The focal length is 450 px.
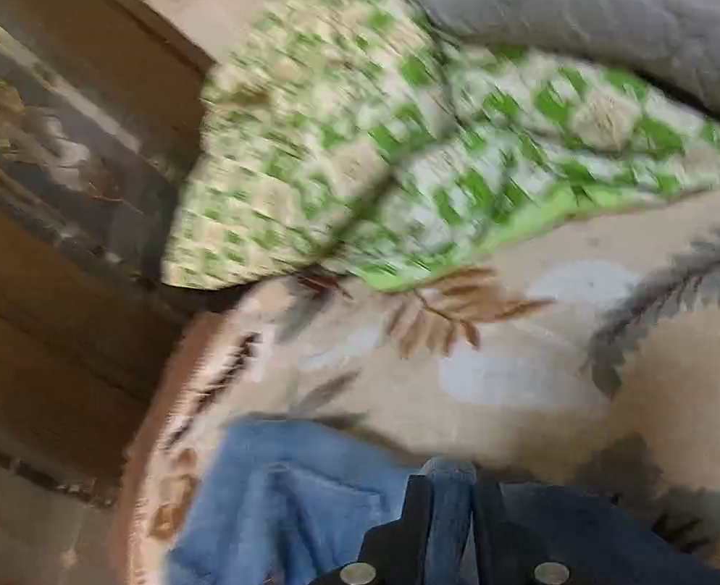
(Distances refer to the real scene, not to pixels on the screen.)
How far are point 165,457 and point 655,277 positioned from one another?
0.56m

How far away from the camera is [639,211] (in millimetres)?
252

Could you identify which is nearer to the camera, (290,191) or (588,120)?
(588,120)

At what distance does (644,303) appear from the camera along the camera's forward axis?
0.21 m

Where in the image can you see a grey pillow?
(689, 5)

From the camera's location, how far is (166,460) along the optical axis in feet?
1.67

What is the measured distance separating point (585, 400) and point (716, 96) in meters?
0.21

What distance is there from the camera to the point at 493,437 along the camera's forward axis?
0.23 metres

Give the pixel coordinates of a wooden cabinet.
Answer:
(3, 185)

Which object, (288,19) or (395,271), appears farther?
(288,19)

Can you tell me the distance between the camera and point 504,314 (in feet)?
0.93

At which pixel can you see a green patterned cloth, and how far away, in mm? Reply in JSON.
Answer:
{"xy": [407, 164], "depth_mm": 353}

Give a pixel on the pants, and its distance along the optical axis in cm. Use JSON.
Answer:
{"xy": [307, 511], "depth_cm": 22.7}

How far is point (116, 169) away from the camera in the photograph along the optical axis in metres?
0.91

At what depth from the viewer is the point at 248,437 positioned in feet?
1.00

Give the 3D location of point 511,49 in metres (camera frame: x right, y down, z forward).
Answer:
(0.112, -0.206, 0.314)

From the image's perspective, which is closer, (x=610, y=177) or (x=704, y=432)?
(x=704, y=432)

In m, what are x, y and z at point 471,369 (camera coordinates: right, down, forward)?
(0.070, 0.049, 0.274)

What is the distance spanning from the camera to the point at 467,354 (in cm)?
28.3

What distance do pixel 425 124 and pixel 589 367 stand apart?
0.22m

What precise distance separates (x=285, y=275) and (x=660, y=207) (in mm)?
396
